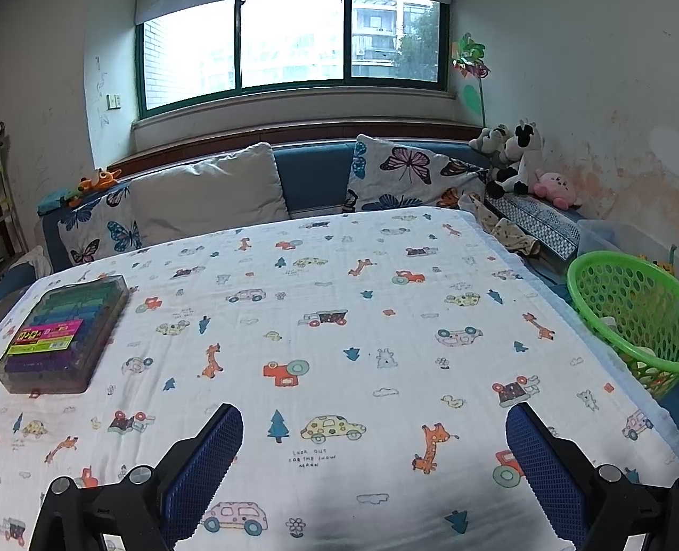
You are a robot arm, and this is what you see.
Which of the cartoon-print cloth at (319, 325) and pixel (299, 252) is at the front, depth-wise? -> The cartoon-print cloth at (319, 325)
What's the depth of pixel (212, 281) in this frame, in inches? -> 18.2 in
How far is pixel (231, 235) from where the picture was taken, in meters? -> 0.611 m
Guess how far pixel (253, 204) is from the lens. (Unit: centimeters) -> 117.6 cm
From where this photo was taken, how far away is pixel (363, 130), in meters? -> 1.549 m
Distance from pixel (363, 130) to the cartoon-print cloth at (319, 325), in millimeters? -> 1436 mm
